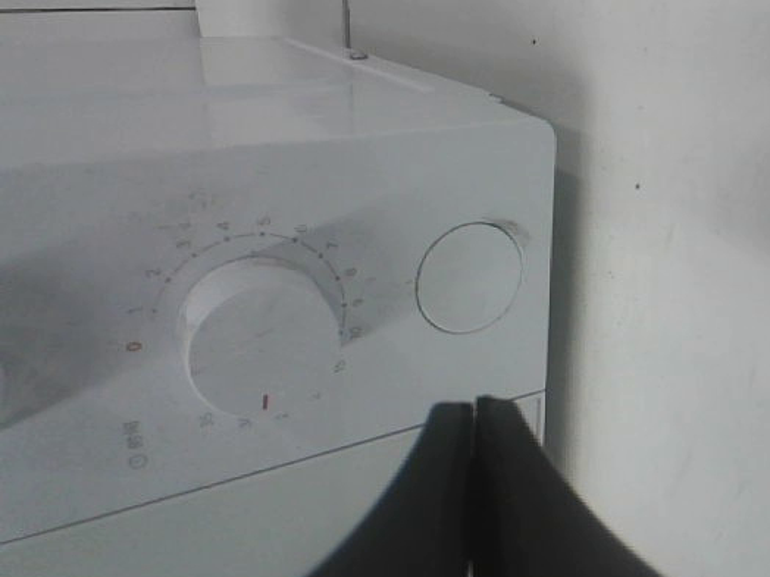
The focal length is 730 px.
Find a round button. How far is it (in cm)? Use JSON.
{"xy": [472, 270], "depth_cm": 21.9}
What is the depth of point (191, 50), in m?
0.371
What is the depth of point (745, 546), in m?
0.196
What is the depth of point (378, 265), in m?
0.204
